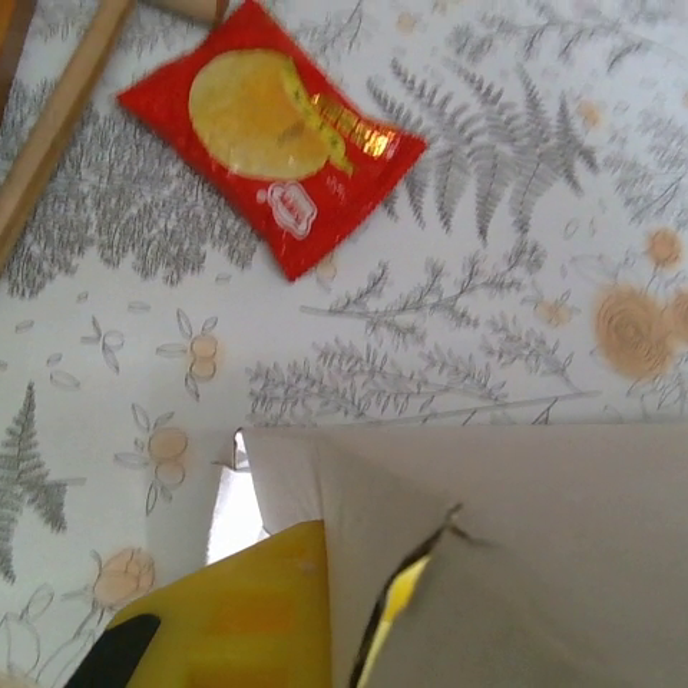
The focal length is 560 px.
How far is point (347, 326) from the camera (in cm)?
22.4
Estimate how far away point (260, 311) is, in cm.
21.5
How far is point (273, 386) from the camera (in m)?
0.209
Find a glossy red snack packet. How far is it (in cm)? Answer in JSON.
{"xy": [271, 136], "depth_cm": 21.7}
